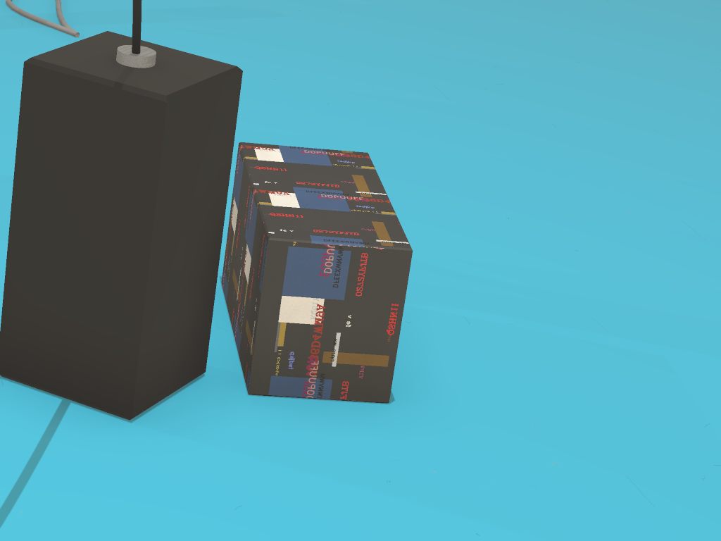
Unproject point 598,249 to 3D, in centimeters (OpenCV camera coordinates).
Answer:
(13.3, -1.2, 129.4)

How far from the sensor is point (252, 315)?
105.1 cm

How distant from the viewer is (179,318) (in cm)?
101.9

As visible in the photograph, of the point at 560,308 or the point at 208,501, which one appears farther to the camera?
the point at 560,308

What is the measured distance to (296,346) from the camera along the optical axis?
1.04m

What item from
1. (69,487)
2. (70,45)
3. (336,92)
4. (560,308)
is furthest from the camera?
(336,92)

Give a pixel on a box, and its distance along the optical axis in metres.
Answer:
(314, 274), 1.029 metres

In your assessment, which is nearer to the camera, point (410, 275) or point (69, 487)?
point (69, 487)

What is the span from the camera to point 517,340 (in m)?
1.15

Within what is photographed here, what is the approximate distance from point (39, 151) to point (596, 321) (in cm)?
33.9

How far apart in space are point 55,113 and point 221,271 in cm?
22.6

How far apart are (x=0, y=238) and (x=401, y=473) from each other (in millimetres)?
297

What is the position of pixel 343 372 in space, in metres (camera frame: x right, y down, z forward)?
(-0.008, 0.047, 1.049)

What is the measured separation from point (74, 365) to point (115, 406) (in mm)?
26

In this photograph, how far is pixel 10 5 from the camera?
158.2 centimetres

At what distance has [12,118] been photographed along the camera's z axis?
4.480 ft

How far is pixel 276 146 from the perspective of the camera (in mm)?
1141

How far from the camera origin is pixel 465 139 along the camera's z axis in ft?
4.75
